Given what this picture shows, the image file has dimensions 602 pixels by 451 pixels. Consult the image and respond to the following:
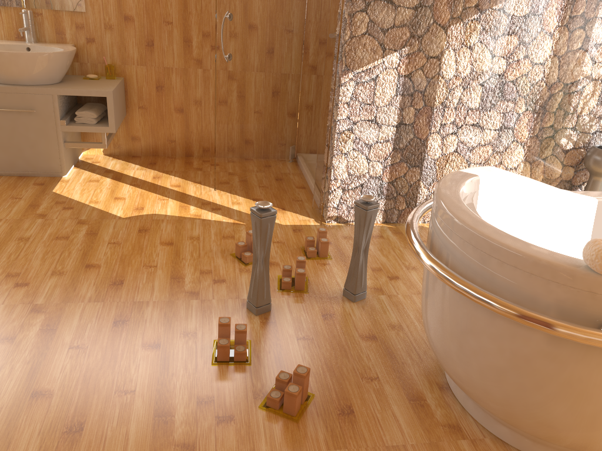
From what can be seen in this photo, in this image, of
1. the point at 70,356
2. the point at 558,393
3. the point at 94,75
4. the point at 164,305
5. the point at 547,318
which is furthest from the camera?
the point at 94,75

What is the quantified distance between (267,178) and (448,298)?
91.2 inches

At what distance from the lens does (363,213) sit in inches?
83.7

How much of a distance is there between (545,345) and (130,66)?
129 inches

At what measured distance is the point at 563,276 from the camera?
4.05 ft

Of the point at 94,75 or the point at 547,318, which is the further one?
the point at 94,75

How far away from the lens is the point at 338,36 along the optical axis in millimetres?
2595

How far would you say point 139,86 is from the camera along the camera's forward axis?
372cm

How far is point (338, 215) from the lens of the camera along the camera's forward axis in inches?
118

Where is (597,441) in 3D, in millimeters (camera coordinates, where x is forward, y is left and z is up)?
(1416, -804, -587)

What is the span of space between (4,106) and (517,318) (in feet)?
10.3

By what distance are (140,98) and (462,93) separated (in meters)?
2.25

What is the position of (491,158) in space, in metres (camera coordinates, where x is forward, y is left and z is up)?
(3.01, -1.10, 0.39)

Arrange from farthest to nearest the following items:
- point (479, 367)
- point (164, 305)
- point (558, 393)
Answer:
1. point (164, 305)
2. point (479, 367)
3. point (558, 393)

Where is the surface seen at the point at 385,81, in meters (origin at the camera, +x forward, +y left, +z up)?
(2.72, -0.44, 0.75)

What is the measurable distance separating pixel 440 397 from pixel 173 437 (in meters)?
0.89

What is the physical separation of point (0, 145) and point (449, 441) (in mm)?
3090

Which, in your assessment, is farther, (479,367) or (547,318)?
(479,367)

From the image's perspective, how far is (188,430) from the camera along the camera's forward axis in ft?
5.18

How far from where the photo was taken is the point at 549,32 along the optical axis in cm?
275

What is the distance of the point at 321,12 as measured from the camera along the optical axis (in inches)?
146

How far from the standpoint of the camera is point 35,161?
333cm

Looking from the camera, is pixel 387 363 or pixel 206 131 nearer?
pixel 387 363
